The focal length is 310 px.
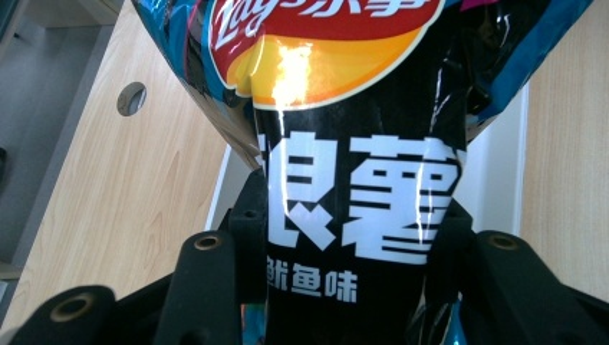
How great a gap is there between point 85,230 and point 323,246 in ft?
1.330

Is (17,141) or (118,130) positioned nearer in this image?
(118,130)

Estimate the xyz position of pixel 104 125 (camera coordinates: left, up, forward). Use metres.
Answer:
(0.263, 0.061, 0.408)

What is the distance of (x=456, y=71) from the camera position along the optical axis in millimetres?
64

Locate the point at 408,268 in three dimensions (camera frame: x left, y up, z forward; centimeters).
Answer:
(-2.4, -2.2, 7.0)

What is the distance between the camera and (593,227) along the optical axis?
8.54 inches

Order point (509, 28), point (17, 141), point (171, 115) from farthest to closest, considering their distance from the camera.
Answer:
point (17, 141) → point (171, 115) → point (509, 28)

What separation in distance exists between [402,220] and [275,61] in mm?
46

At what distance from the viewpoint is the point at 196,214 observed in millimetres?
326

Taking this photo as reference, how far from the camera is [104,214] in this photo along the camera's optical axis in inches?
14.50

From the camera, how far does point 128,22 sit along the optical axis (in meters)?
0.449

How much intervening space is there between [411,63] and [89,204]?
1.412ft

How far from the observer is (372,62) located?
2.61 inches

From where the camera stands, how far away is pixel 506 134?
9.25 inches

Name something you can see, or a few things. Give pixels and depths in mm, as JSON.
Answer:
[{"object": "chip bag", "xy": [359, 144], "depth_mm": 69}]

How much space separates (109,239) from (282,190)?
36.5 centimetres

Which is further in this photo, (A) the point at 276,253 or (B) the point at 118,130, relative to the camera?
(B) the point at 118,130

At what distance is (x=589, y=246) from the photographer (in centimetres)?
21.5
